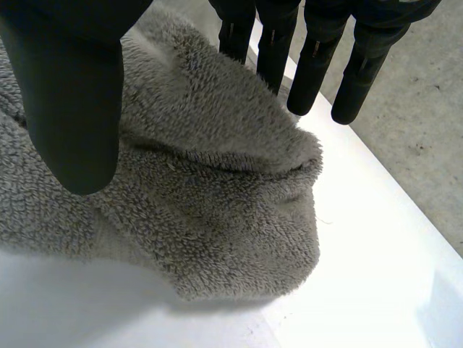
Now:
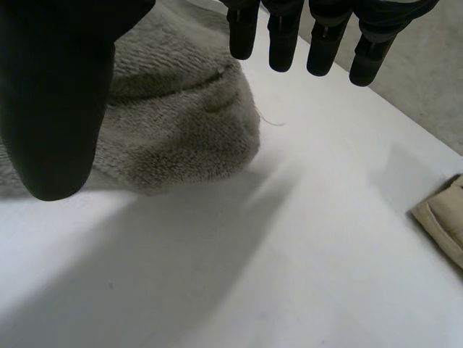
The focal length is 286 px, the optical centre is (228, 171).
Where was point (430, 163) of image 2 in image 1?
out of view
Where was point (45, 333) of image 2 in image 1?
out of view
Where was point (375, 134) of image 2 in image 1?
[417, 255]
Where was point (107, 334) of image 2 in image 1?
out of view
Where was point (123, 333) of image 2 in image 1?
out of view
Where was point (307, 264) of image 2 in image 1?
out of view
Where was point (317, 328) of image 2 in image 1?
out of view
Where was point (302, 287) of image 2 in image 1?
out of view
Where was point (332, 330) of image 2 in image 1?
out of view
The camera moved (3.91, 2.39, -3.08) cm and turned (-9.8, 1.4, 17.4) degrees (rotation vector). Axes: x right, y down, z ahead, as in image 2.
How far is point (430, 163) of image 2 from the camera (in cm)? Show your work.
Same point in image 1: out of view, so can't triangulate
Estimated depth ≈ 45.0 cm
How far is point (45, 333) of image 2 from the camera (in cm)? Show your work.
Same point in image 1: out of view, so can't triangulate
Estimated depth ≈ 12.4 cm
